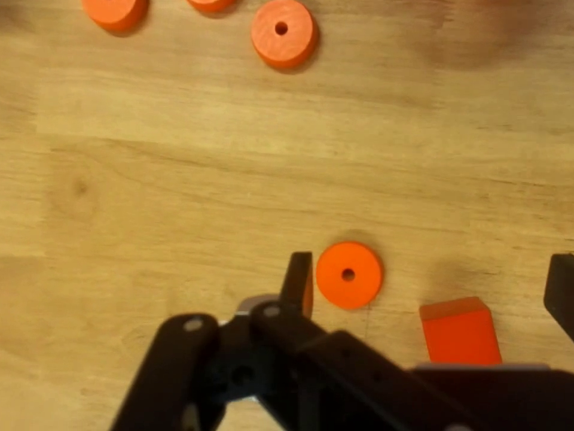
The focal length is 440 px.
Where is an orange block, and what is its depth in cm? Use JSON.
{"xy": [457, 322], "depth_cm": 21.0}
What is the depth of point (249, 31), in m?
0.256
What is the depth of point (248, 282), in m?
0.257
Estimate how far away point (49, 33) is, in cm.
27.1
